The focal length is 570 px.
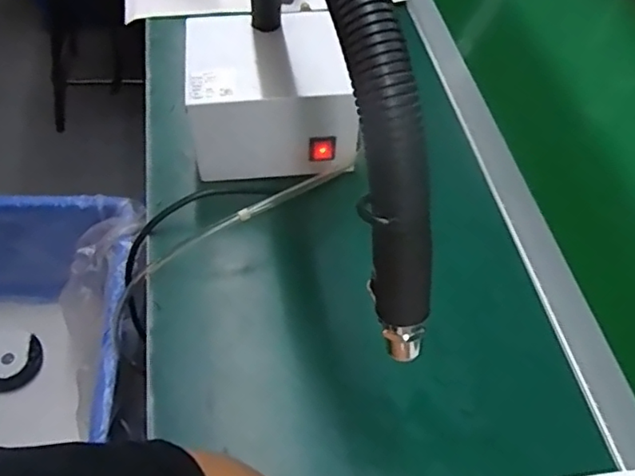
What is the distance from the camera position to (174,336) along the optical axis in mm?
468

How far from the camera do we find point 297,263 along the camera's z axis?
52.0 centimetres

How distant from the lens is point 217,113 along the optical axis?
1.648 ft

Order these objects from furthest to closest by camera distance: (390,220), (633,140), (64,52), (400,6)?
1. (64,52)
2. (633,140)
3. (400,6)
4. (390,220)

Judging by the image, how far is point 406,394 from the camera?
45.4cm

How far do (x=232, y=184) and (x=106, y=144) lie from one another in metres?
0.899

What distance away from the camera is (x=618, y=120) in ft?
3.285

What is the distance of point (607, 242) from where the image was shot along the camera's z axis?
97.4 cm

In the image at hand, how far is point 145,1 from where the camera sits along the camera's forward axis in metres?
0.725

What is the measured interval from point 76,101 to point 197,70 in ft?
3.673

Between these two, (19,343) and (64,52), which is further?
(64,52)

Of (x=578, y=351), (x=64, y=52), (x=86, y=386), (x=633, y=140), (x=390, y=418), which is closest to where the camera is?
(x=390, y=418)

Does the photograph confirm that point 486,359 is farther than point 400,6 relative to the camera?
No

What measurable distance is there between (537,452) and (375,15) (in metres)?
0.344

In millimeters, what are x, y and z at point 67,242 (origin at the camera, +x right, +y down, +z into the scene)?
(-352, 6, 784)

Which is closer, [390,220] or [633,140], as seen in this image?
[390,220]

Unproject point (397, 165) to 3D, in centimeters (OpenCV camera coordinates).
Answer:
(3.7, -3.4, 26.8)

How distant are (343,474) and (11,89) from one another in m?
1.838

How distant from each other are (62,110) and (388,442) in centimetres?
139.2

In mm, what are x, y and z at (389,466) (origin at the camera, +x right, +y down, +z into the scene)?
(53, 169, 420)

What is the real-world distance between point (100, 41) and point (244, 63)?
1177mm

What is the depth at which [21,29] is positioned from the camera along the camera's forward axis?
1.746 meters

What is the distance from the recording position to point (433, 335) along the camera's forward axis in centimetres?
48.7
